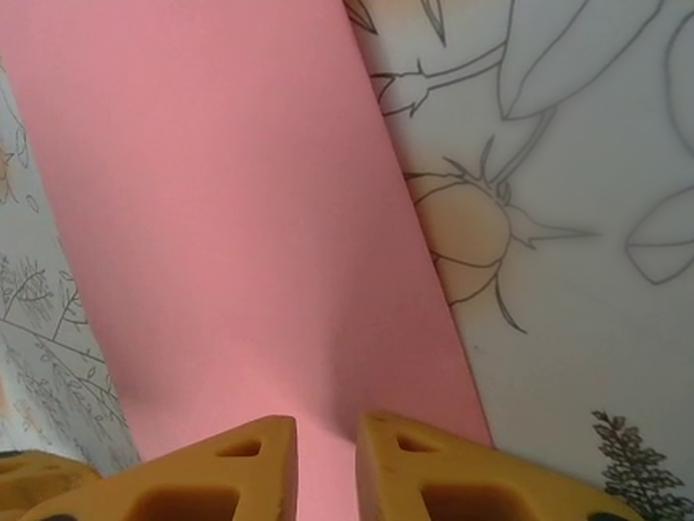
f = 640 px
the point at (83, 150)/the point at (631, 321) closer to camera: the point at (631, 321)
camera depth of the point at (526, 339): 7.0 cm
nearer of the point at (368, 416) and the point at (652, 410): the point at (652, 410)
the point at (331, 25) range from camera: 7.2 cm
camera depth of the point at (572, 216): 6.2 cm
